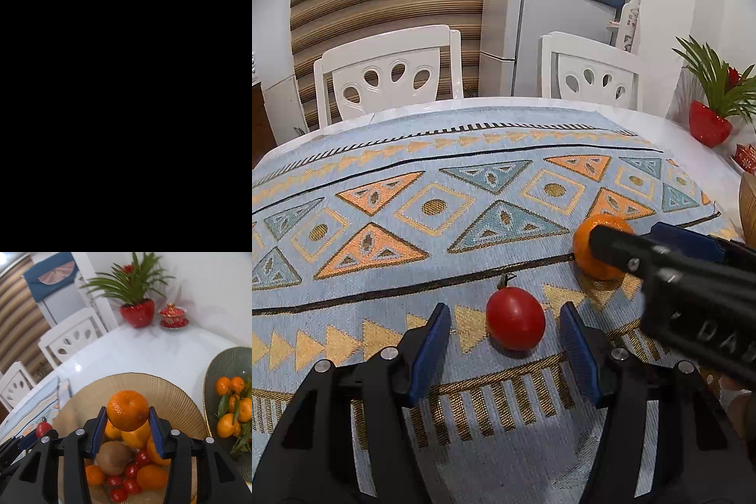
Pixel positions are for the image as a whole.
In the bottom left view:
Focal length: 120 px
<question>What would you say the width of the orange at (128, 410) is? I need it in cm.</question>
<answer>About 3.9 cm.</answer>
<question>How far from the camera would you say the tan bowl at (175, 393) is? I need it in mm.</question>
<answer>About 171 mm.</answer>
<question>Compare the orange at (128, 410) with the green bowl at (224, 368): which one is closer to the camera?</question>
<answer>The orange.</answer>
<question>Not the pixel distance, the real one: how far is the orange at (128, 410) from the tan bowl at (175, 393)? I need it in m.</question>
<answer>About 0.099 m.</answer>
